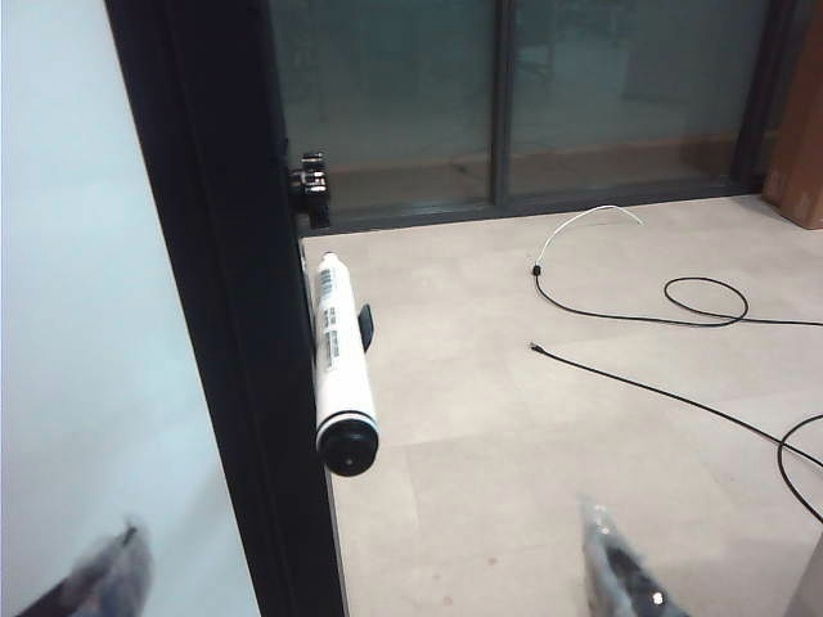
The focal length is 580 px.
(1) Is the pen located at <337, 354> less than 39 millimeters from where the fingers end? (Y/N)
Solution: N
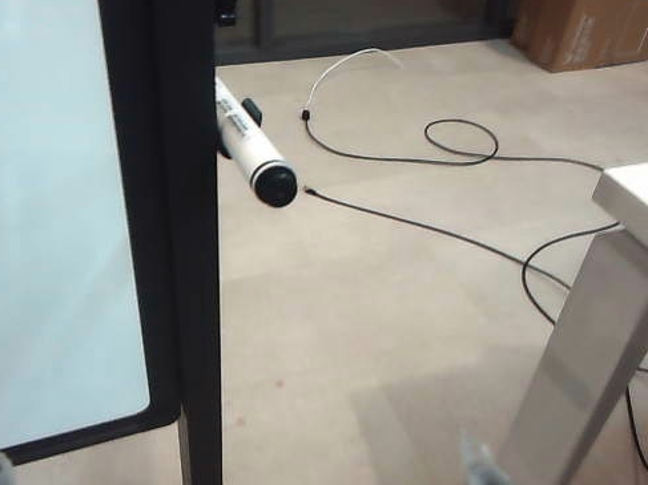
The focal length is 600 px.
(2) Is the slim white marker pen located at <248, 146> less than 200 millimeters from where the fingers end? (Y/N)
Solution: Y
